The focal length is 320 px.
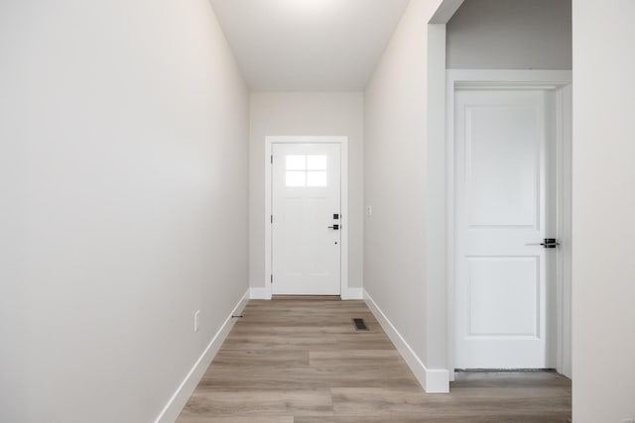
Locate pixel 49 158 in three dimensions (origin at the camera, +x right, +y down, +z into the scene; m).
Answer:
(-0.74, -0.15, 0.89)

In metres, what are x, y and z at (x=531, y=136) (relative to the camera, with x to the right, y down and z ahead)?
(1.54, -0.54, 2.32)

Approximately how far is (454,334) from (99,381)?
2118mm

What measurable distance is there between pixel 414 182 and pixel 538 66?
46.3 inches

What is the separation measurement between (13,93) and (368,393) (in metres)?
2.16

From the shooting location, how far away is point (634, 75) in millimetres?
797

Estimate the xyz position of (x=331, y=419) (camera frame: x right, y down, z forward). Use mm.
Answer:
(79, 1146, 1766)

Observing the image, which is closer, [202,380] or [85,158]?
[85,158]

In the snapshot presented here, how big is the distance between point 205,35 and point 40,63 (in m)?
1.68

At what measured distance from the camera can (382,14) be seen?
2553mm

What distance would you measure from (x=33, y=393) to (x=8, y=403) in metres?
0.06

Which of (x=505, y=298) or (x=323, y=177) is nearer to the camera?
(x=505, y=298)

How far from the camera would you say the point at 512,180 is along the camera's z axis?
2.32 m

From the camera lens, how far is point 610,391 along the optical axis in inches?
34.0

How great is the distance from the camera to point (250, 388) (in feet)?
6.73

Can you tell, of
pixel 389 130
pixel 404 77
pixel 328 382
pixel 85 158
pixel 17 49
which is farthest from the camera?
pixel 389 130

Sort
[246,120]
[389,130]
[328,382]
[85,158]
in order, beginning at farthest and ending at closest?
[246,120] → [389,130] → [328,382] → [85,158]

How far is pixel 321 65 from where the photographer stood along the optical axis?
3.44 m

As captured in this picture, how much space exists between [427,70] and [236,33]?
5.70ft

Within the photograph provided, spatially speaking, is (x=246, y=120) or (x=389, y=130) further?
(x=246, y=120)

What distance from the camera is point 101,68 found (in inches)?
43.9

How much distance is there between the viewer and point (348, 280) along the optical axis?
13.9 feet

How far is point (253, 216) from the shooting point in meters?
4.21
